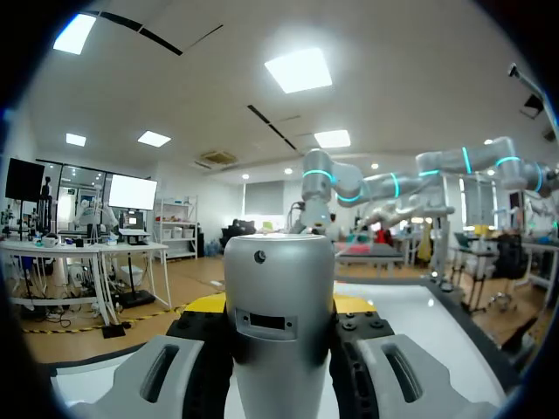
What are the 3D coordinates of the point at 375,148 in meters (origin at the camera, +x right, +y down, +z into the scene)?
(1.932, -1.419, 3.396)

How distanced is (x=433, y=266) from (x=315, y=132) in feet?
9.255

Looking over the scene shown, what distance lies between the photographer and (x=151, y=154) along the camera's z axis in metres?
3.506

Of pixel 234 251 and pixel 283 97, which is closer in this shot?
pixel 234 251

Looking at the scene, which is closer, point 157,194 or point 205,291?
point 205,291

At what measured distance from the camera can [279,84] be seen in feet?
5.687

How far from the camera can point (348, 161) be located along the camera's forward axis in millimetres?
3991

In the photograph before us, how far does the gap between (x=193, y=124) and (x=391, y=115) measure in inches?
126.21

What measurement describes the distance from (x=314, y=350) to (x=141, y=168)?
6.119 metres

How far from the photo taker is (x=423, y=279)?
625 millimetres

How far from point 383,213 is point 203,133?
3.185 m

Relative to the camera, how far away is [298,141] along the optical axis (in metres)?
3.455

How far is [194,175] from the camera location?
16.287 ft

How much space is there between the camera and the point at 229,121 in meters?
2.651

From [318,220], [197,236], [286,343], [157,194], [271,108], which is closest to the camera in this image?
[286,343]

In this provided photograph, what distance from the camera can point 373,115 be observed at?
2.277m

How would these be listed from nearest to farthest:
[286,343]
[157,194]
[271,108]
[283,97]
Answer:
[286,343] < [283,97] < [271,108] < [157,194]

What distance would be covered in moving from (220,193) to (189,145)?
2.564 meters

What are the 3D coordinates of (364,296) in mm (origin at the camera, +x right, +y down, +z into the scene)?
(273, 272, 541)

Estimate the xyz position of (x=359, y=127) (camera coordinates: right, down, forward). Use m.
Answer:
(1.289, -1.501, 2.714)

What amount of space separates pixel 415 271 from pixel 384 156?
102.89 inches

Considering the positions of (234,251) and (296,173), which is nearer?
(234,251)

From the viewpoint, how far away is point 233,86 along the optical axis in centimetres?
182.8
